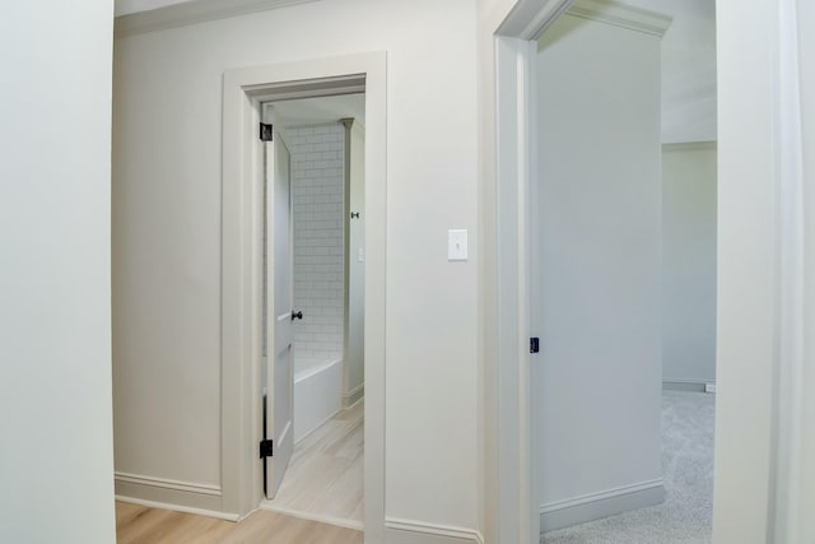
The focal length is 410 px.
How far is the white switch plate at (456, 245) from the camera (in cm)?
179.2
